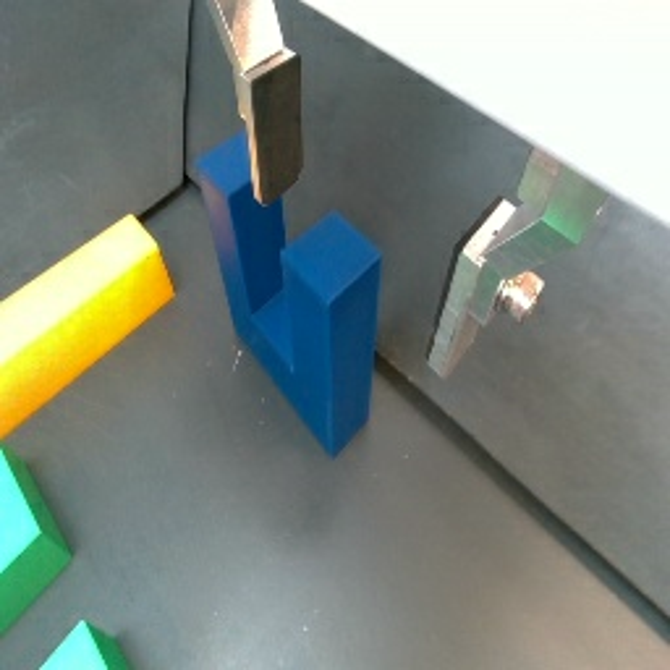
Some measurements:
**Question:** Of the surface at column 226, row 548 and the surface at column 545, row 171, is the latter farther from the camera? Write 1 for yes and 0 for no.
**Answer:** 0

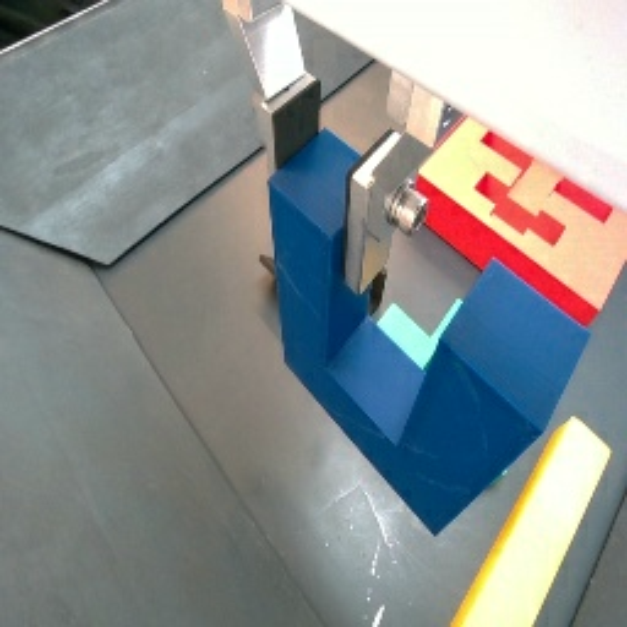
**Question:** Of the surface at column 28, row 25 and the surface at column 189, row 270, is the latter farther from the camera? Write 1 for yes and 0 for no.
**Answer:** 0

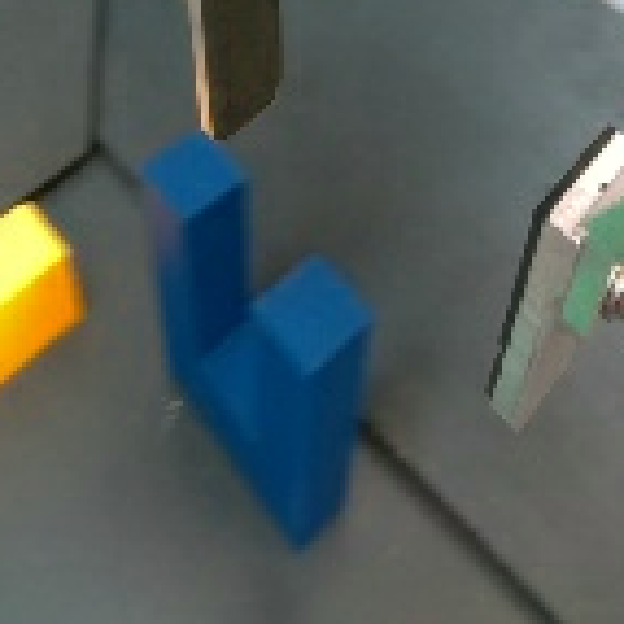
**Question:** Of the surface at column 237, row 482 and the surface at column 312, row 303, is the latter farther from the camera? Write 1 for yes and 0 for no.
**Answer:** 0

